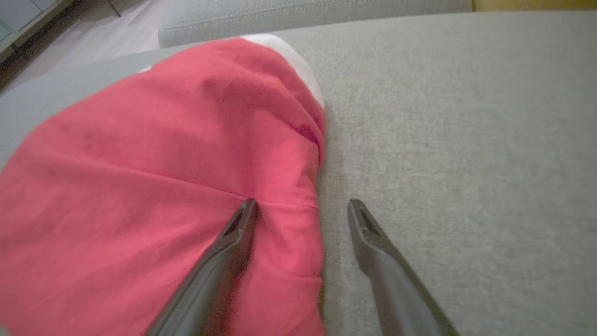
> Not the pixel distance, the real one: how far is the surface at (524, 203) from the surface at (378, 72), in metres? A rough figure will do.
Looks like 0.13 m.
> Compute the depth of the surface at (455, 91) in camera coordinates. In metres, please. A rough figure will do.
Roughly 0.16 m from the viewpoint.
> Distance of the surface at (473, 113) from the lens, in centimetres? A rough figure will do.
Close to 14 cm.
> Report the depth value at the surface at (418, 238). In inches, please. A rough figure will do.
Somewhere near 4 in.
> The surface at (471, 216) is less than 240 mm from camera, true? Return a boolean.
True
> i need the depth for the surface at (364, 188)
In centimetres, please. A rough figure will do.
13 cm, roughly.
